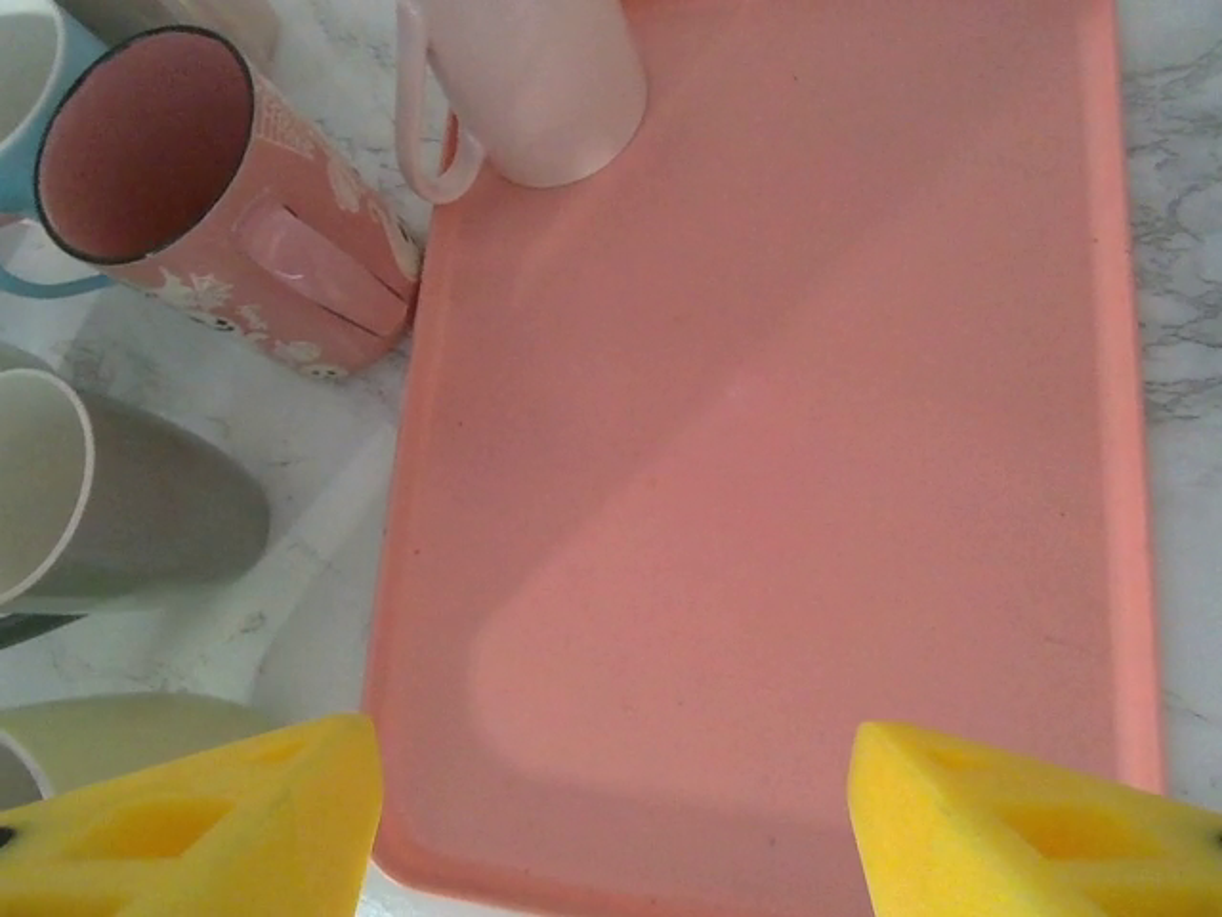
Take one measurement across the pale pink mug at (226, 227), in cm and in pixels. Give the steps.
Real span ~ 7.8 cm
Edges: (184, 311), (289, 107)
Span in pixels = sqrt((289 - 184)**2 + (311 - 107)**2) = 229 px
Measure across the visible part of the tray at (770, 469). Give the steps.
Real span ~ 27.0 cm
Edges: (400, 458), (1142, 458)
Span in pixels = 1142 - 400 = 742 px
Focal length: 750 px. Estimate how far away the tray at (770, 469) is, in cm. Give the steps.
Distance = focal length * real span / span in pixels = 750 * 27.0 / 742 = 27.3 cm
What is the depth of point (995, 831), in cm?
6.3
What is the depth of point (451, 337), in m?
0.327
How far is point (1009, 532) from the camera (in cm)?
25.3
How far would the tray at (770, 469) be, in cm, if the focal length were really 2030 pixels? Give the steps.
Distance = focal length * real span / span in pixels = 2030 * 27.0 / 742 = 73.9 cm
